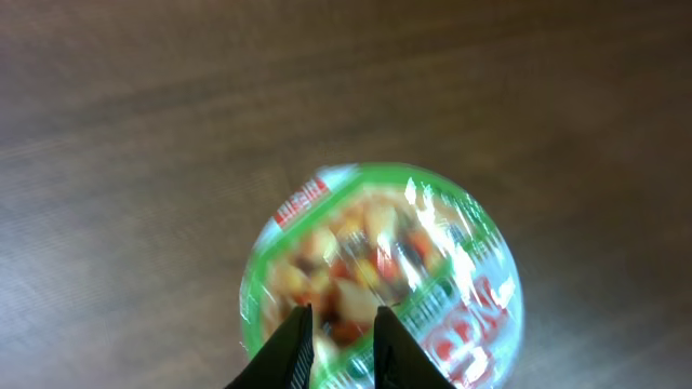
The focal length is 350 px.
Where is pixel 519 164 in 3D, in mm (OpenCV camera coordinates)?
(126, -20, 249)

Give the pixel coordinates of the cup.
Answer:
(377, 269)

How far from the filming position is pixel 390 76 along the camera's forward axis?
0.765ft

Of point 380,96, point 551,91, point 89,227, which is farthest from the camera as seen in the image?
point 551,91

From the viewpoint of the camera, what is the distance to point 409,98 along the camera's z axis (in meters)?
0.23

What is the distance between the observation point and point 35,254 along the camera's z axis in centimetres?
18.3

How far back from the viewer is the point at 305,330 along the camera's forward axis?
0.270ft

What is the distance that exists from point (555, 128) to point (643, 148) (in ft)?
0.27

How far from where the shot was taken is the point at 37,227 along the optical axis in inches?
7.24

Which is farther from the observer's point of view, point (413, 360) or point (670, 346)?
point (670, 346)

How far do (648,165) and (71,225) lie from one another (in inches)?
15.73

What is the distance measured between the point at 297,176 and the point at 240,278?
0.225ft

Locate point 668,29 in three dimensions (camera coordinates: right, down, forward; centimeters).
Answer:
(27.0, -13.6, 28.9)

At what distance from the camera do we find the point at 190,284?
198 mm

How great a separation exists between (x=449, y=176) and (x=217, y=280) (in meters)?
0.16

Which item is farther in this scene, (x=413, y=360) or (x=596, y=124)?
(x=596, y=124)

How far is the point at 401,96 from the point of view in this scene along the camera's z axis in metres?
0.23

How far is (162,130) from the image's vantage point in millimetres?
200
